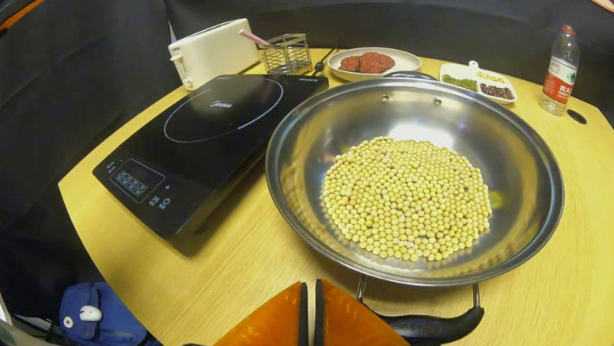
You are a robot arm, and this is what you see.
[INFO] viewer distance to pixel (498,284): 15.4cm
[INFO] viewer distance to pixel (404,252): 19.4cm
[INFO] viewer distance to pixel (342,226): 22.3cm
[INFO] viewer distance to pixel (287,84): 38.5cm
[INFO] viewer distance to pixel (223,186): 24.0cm
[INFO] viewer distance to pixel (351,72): 43.8cm
